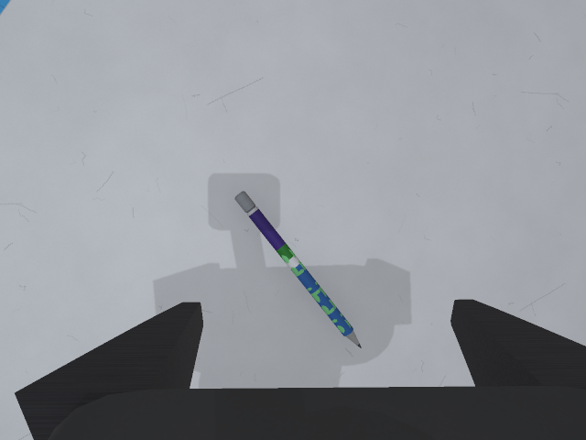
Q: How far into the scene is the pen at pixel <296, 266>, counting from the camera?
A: 224 millimeters
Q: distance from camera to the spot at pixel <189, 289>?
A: 223 millimeters
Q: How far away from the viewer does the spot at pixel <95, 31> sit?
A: 215 millimeters
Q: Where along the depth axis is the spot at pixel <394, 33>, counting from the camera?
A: 238 millimeters
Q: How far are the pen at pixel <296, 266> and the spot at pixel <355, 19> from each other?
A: 150 millimeters
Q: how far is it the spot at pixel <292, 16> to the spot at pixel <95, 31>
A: 109 millimeters
